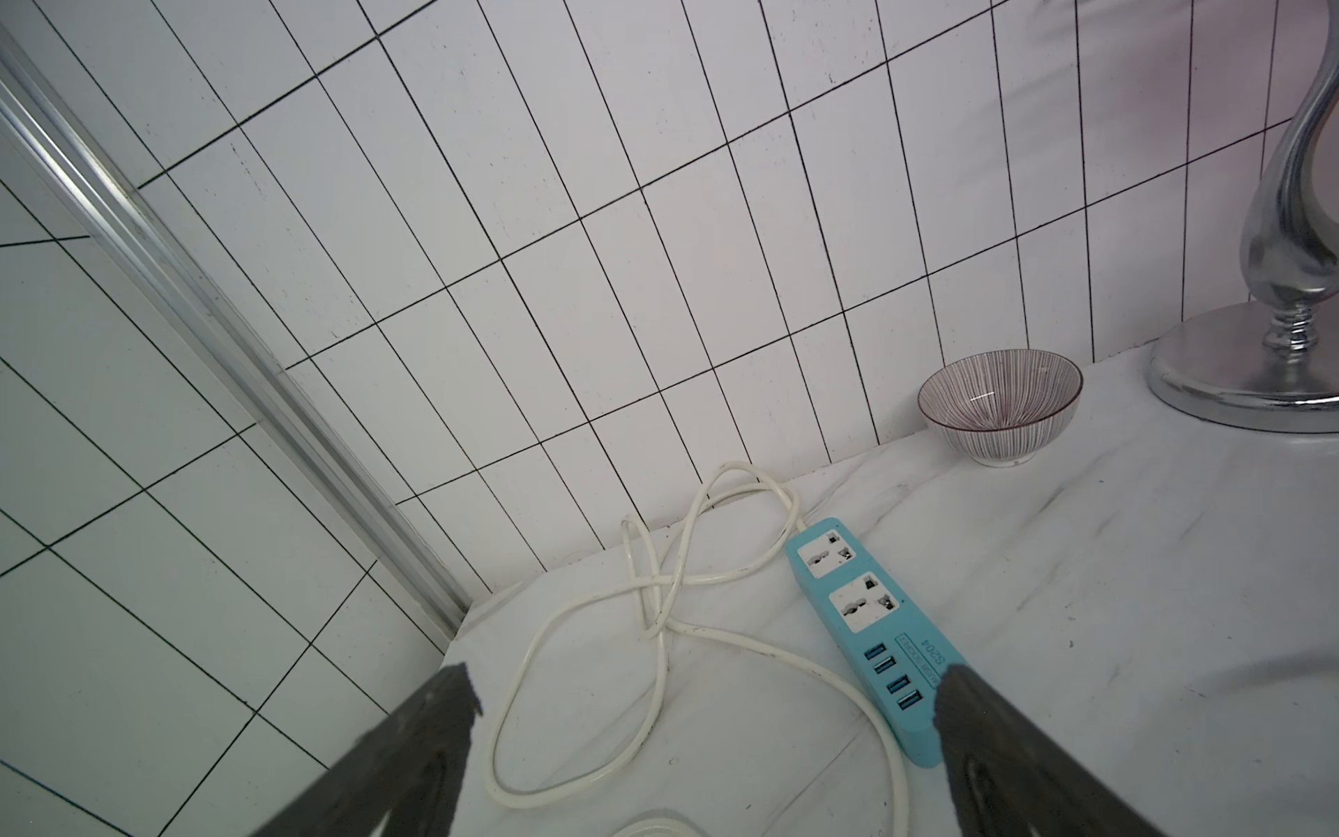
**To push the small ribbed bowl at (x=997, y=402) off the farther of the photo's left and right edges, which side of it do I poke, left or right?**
right

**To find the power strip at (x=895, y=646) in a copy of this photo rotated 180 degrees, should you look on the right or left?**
left

